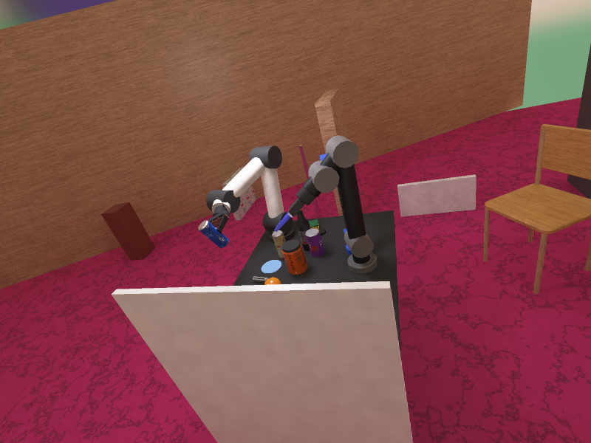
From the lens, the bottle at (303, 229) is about 1.43 m away.
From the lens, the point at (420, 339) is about 1.78 m away.
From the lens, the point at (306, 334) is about 0.73 m away.
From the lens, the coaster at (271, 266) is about 1.44 m away.
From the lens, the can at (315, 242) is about 1.38 m away.
